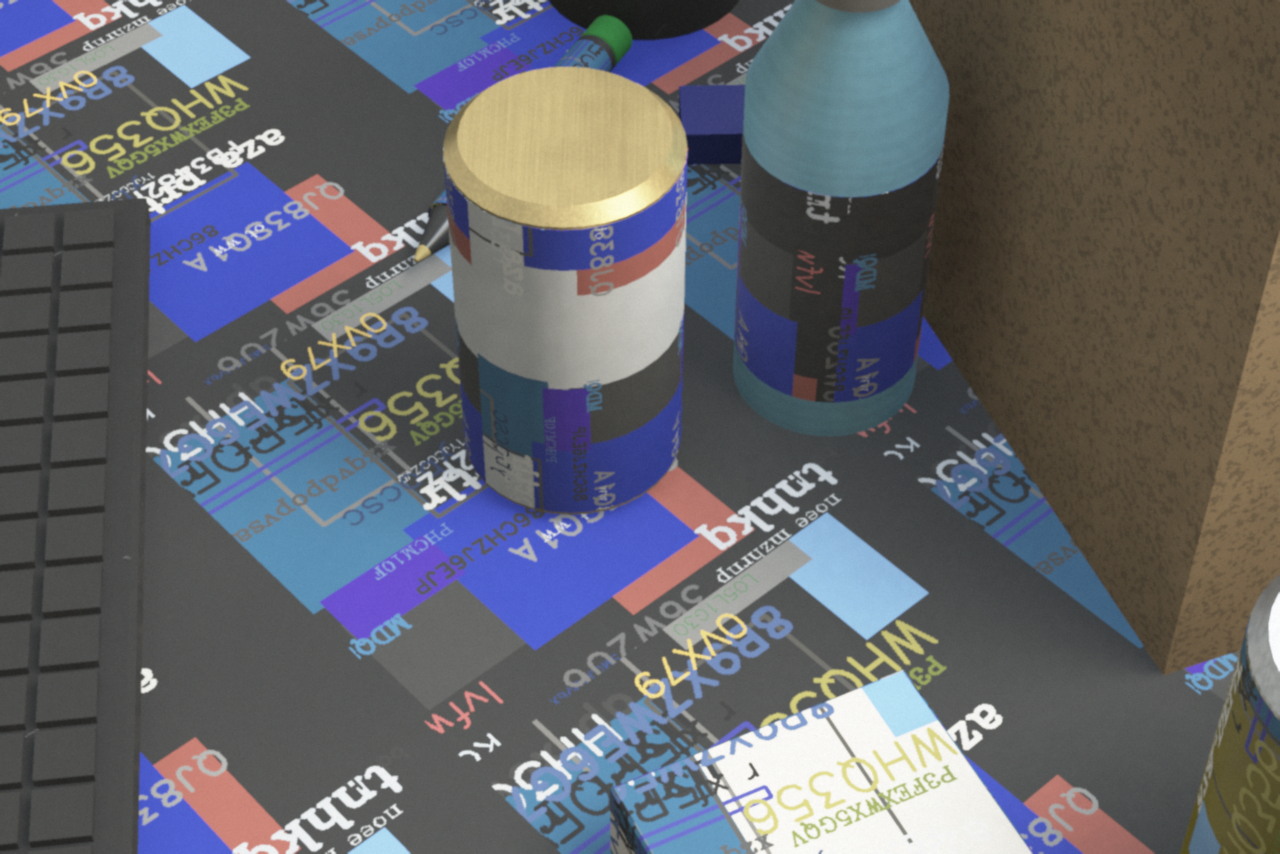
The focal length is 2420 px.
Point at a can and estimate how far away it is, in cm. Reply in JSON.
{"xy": [568, 286], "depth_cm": 64.9}
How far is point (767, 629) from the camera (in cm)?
69.2
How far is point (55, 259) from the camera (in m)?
0.777
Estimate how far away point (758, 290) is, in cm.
71.5
